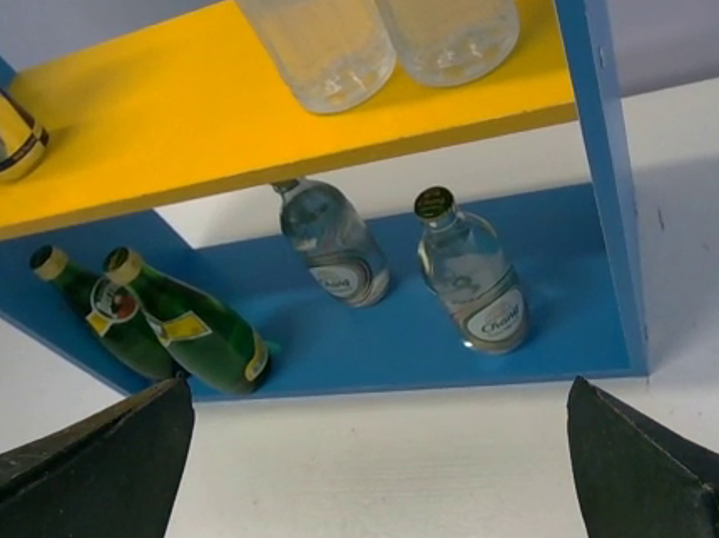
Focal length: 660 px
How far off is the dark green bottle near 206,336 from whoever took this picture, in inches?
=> Maybe 21.8 in.
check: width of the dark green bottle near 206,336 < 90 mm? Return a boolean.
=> true
